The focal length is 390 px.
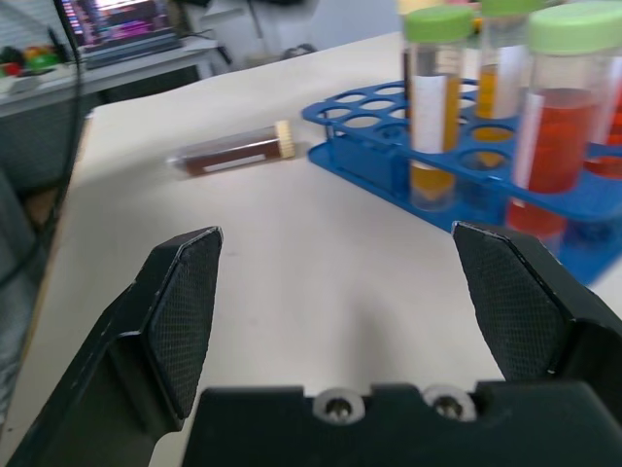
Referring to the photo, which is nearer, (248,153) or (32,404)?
(32,404)

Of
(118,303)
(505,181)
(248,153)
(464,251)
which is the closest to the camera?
(118,303)

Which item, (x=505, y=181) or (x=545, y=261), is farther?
(x=505, y=181)

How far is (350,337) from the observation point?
0.172 meters

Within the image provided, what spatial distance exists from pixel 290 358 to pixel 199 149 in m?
0.239

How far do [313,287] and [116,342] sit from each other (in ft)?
0.484

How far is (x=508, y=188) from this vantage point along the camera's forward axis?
18.2 centimetres

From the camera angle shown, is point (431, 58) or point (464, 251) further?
point (431, 58)

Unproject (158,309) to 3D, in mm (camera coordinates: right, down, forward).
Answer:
(-25, 13, 66)

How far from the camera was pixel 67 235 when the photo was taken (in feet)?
0.977

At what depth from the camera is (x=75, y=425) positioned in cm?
5.3

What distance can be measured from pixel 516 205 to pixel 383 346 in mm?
97

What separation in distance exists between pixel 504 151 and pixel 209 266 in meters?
0.188

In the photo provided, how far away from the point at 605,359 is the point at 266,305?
0.504ft

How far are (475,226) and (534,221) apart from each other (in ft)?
0.378

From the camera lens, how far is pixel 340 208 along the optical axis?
0.860ft

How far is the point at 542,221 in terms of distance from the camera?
183 millimetres

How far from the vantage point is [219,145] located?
1.132 feet

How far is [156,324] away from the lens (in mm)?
64

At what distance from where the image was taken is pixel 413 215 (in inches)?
9.61

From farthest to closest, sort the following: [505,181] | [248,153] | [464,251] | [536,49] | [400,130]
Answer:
1. [248,153]
2. [400,130]
3. [505,181]
4. [536,49]
5. [464,251]

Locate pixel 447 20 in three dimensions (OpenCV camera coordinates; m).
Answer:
(0.070, -0.106, 0.188)

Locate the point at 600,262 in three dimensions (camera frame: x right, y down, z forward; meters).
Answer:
(0.145, 0.014, 0.187)
